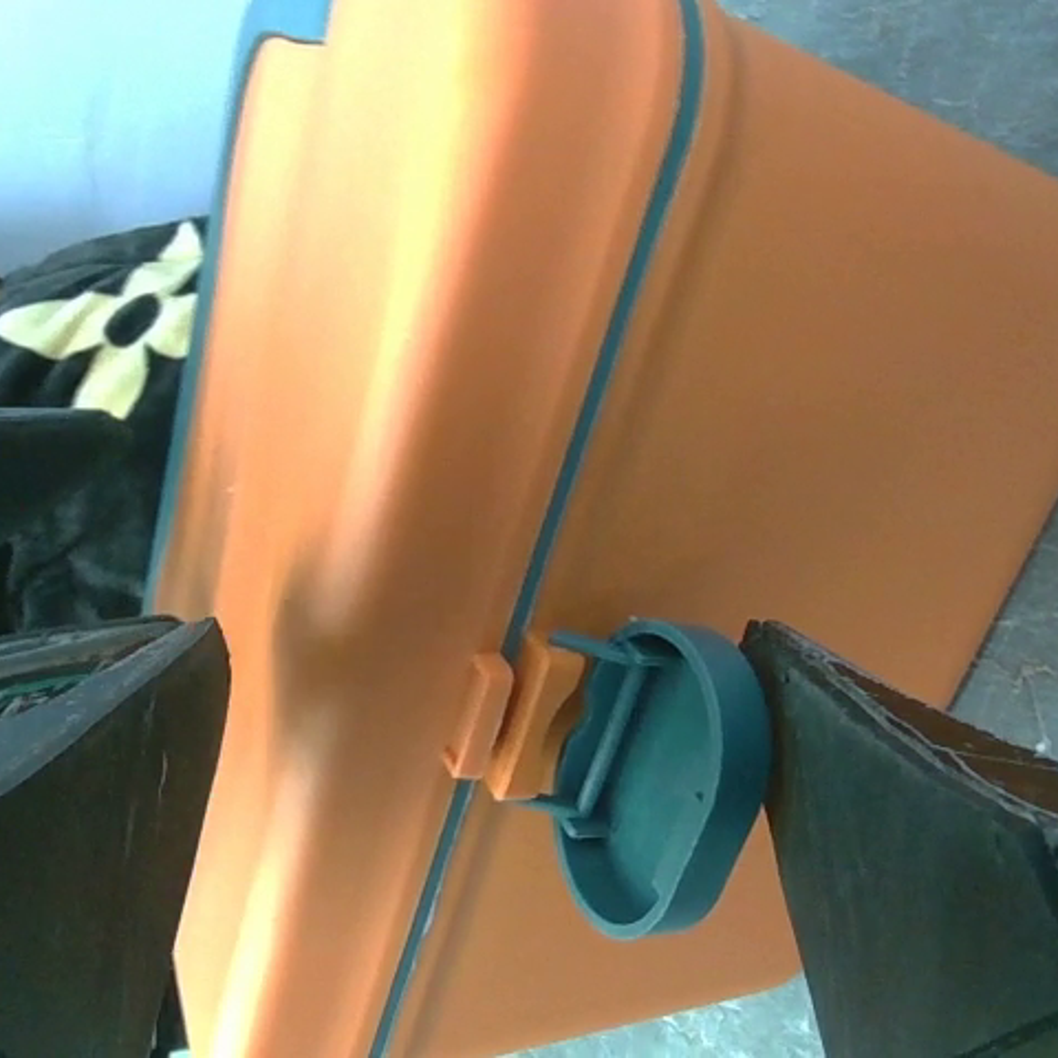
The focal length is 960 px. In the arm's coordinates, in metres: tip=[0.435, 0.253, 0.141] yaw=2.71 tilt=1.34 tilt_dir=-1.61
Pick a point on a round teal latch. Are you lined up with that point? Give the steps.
Round teal latch: pixel (662, 776)
Spot straight below the gripper: (481, 639)
Error right in the picture ≈ 0.014 m
Error up in the picture ≈ -0.021 m
Picture right, in the arm's axes = (cos(yaw), sin(yaw)) = (cos(2.71), sin(2.71)) = (-0.908, 0.418)
Picture up, in the arm's axes = (-sin(yaw), cos(yaw)) = (-0.418, -0.908)
Move = error right × picture right + error up × picture up = 0.014 × (-0.908, 0.418) + (-0.021) × (-0.418, -0.908) = (-0.004, 0.025) m
Goal = tip + move = (0.435, 0.253) + (-0.004, 0.025) = (0.431, 0.278) m
Distance to move = √((-0.004)² + 0.025²) = 0.025 m
Lined up (within 0.02 m)? 0.025 ≥ 0.02, so no
